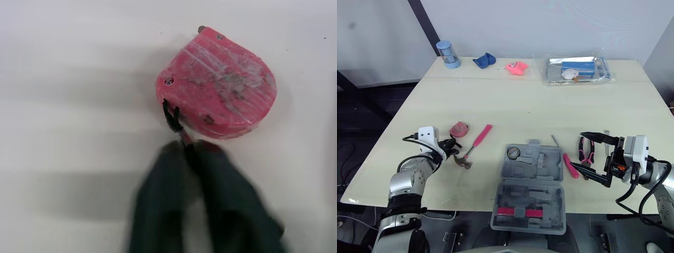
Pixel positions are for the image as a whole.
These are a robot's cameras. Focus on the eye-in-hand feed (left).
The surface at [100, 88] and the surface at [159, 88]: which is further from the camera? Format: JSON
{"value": "surface at [100, 88]"}
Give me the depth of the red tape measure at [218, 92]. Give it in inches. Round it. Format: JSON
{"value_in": 4}
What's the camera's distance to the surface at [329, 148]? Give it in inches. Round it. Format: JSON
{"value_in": 4}
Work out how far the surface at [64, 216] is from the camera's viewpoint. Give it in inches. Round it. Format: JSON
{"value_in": 3}
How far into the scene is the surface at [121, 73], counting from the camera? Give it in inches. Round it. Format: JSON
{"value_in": 5}
